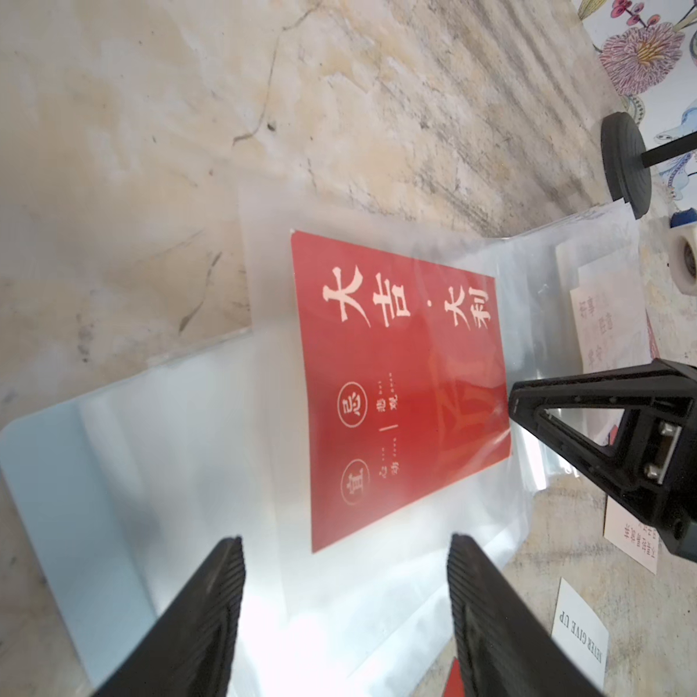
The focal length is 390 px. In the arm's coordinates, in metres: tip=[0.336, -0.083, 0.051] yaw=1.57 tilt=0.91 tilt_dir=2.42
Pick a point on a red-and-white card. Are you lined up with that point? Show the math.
Red-and-white card: at (398, 318)
Where the gripper would land, going straight down: (263, 523)
Gap right in the picture: about 0.053 m
Gap up in the picture: about 0.070 m
Picture right, in the arm's axes = (cos(yaw), sin(yaw)) = (cos(1.57), sin(1.57)) = (0.001, 1.000)
Picture up, in the arm's axes = (-sin(yaw), cos(yaw)) = (-1.000, 0.001)
Move = gap right * picture right + gap up * picture up = 0.053 * (0.001, 1.000) + 0.070 * (-1.000, 0.001) = (-0.070, 0.053) m
New position = tip + move = (0.336, -0.083) + (-0.070, 0.053) = (0.266, -0.030) m
Length of the move = sqrt((-0.070)^2 + 0.053^2) = 0.088 m
Lined up (within 0.02 m)? 0.088 >= 0.02, so no
